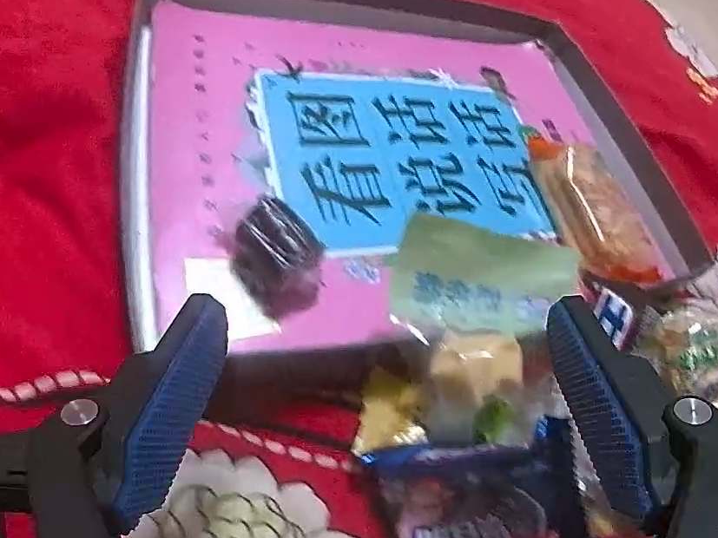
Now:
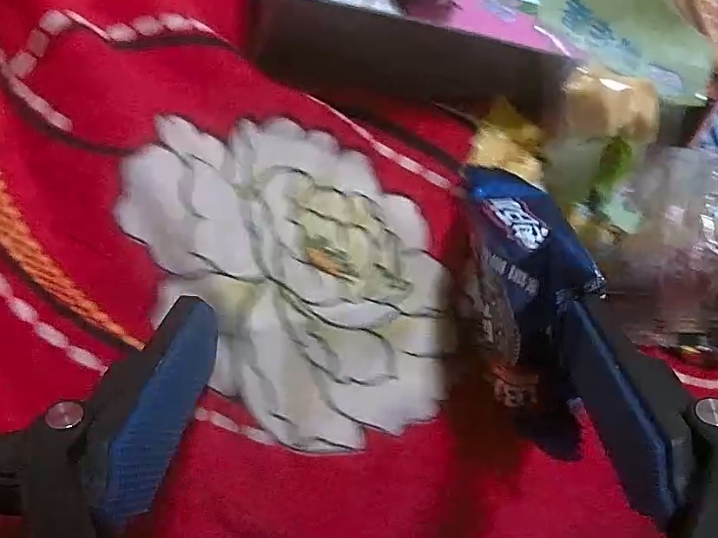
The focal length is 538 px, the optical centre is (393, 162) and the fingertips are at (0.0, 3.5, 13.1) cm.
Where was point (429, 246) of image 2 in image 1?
[330, 522]
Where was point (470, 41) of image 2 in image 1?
[326, 353]
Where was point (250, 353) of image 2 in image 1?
out of view
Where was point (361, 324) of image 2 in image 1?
out of view
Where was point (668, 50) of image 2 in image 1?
[530, 278]
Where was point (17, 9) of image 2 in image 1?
out of view
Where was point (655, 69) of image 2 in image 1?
[520, 303]
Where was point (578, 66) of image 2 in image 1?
[436, 344]
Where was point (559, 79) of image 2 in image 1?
[421, 356]
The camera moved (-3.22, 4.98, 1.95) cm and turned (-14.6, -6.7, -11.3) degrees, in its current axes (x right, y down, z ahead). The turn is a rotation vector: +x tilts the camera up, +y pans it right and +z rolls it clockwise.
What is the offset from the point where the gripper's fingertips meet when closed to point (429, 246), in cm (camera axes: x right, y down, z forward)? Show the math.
Same point in image 1: (330, 522)
Lens distortion: too large to triangulate
Depth: about 15.3 cm
Right of the camera = (x - centre x) * depth / focal length = (429 - 393) * 15.3 / 538 = 1.0 cm
Down from the camera = (y - centre y) * depth / focal length = (246 - 162) * 15.3 / 538 = 2.4 cm
From the fingertips = (right, down, depth) - fingertips = (1.0, 2.4, 15.3) - (0.0, 3.5, 13.1) = (1.0, -1.1, 2.2) cm
Is that point where the fingertips would close? no
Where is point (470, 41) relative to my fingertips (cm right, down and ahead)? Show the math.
Same point in image 1: (326, 353)
Lens distortion: too large to triangulate
Depth: about 15.5 cm
Right of the camera = (x - centre x) * depth / focal length = (470 - 393) * 15.5 / 538 = 2.2 cm
Down from the camera = (y - centre y) * depth / focal length = (41 - 162) * 15.5 / 538 = -3.5 cm
From the fingertips = (right, down, depth) - fingertips = (2.2, -3.5, 15.5) - (0.0, 3.5, 13.1) = (2.2, -7.0, 2.4) cm
Is that point where the fingertips would close? no
